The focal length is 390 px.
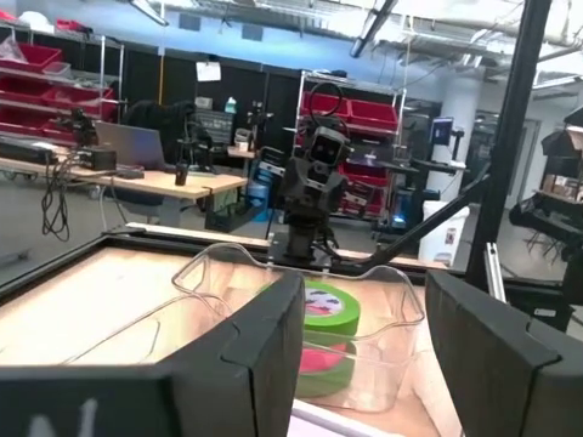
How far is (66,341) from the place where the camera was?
464 millimetres

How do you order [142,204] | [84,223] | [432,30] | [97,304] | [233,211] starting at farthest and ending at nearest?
1. [432,30]
2. [84,223]
3. [142,204]
4. [233,211]
5. [97,304]

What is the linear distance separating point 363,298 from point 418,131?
172.59 inches

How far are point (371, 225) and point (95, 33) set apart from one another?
13.092ft

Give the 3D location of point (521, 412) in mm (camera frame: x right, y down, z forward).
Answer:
(36, 31, 58)

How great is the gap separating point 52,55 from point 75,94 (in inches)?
18.12

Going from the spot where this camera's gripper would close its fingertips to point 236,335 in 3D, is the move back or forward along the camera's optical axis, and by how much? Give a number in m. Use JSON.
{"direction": "back", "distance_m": 0.038}

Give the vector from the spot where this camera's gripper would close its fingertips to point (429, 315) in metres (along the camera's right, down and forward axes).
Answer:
(0.014, 0.005, -0.010)

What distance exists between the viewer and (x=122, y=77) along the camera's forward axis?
496.8 cm

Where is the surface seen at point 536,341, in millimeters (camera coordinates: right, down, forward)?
(41, 21, 61)

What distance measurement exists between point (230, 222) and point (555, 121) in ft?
15.829

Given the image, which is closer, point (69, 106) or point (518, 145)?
point (518, 145)

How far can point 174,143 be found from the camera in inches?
94.84

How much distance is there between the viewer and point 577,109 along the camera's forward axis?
172.43 inches

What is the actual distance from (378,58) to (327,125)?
187.71 inches

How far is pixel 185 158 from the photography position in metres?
2.317

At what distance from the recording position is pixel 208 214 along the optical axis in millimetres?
1919

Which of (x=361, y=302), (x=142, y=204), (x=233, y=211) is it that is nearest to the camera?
(x=361, y=302)

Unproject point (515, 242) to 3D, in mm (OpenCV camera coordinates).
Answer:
(2838, 300, 4697)

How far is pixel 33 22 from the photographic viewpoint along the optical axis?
4542 mm

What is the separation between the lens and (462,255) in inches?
163.26

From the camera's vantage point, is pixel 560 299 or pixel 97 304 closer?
pixel 97 304

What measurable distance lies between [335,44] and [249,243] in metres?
4.664

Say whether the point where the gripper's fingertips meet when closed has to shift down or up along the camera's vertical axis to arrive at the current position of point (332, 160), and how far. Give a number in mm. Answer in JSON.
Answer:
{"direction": "up", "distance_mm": 112}

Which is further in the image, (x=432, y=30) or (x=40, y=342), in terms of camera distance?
(x=432, y=30)

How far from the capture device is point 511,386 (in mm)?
60

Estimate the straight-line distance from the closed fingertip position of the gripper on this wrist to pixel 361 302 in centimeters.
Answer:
57.1
